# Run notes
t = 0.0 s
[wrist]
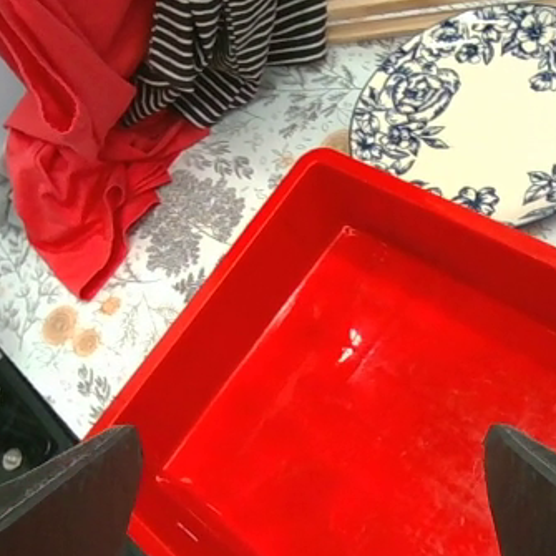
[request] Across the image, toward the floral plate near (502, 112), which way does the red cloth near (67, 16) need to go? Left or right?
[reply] Right.
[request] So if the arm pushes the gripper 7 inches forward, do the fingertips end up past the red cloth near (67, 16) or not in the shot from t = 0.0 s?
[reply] No.
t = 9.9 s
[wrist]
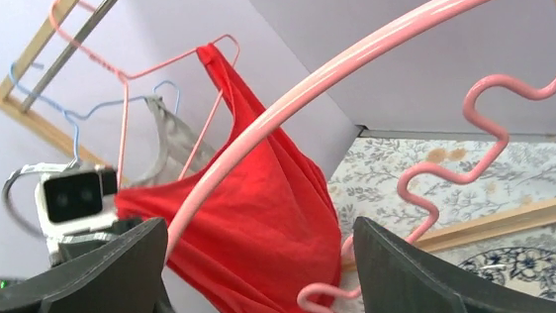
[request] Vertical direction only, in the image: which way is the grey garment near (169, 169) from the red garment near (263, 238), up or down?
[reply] Up.
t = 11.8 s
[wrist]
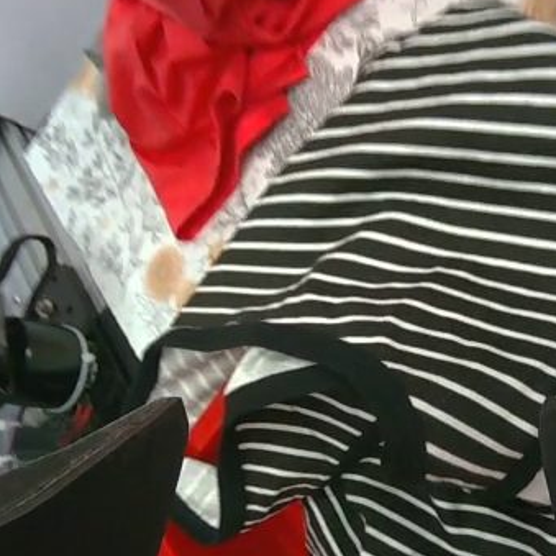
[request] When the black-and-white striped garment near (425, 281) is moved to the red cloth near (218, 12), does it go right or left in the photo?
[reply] Left.
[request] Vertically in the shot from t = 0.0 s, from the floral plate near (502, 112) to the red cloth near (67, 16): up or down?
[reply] Up.
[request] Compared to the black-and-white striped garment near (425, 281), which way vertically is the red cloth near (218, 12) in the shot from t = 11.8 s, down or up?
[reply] Up.
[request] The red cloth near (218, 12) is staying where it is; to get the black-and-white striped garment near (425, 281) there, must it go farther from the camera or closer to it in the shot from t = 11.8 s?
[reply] Farther.
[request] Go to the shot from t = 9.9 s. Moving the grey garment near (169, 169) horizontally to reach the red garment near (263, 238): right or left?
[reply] Right.
